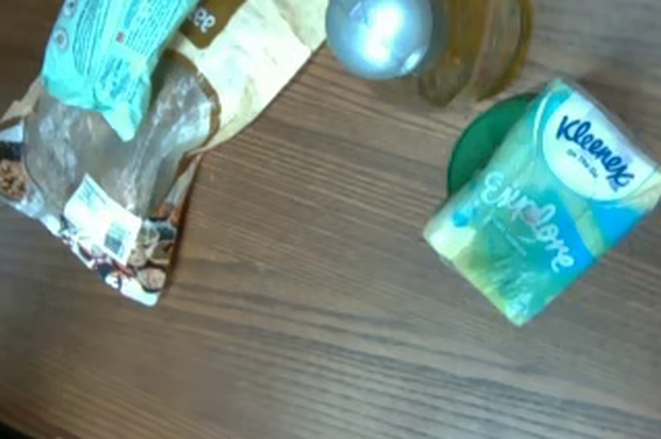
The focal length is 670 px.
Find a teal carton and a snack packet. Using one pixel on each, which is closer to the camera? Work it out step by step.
Teal carton: at (570, 185), depth ≈ 22.4 cm
Snack packet: at (100, 185), depth ≈ 39.4 cm
Comparison: 22.4 < 39.4
Closer: teal carton
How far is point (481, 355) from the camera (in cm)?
36.7
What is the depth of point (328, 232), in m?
0.386
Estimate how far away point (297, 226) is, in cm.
39.2
